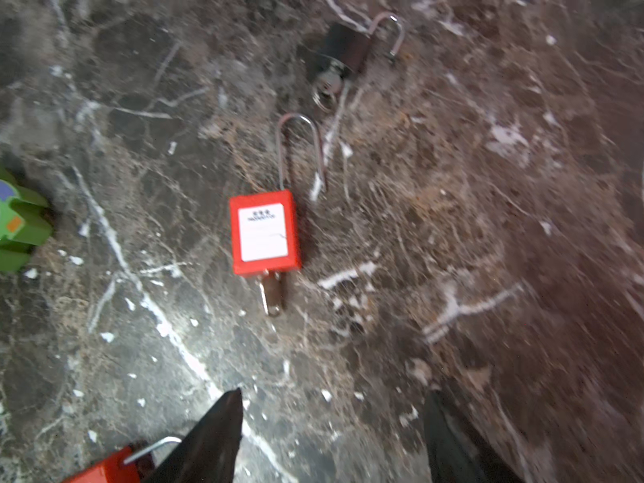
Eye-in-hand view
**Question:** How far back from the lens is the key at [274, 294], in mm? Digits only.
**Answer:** 176

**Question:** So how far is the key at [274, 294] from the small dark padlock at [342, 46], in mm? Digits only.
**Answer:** 169

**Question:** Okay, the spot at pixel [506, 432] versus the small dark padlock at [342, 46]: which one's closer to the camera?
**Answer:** spot at pixel [506, 432]

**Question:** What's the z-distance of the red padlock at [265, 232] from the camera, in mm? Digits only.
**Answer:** 166

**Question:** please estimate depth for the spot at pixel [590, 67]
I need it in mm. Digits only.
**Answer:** 195

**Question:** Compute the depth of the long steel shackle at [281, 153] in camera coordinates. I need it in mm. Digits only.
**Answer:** 197

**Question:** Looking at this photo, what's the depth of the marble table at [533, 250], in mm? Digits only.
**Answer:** 174

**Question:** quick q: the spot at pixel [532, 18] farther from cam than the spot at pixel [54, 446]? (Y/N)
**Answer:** Y

